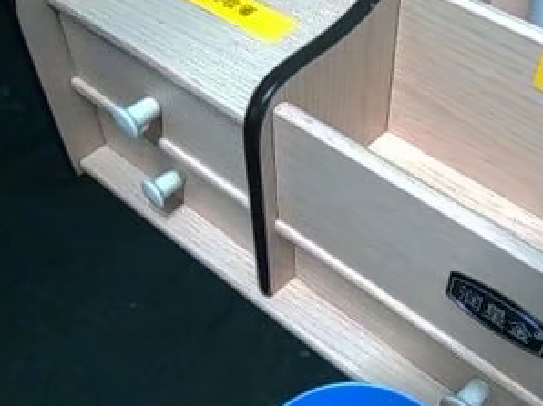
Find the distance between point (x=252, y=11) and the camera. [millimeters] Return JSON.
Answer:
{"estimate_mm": 244}
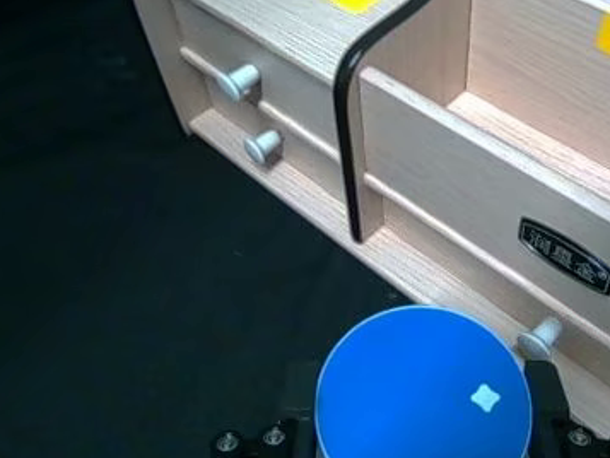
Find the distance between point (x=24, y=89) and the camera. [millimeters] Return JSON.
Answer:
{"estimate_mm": 361}
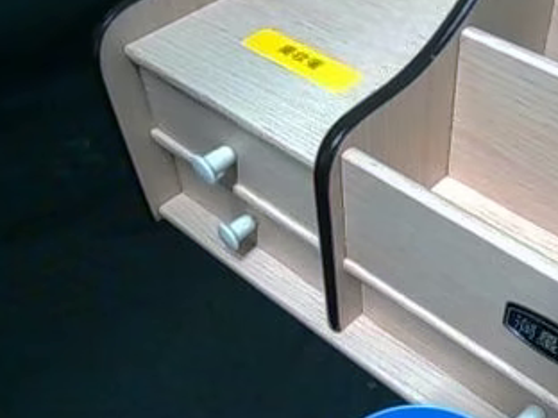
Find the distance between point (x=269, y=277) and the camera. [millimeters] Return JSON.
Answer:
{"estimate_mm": 291}
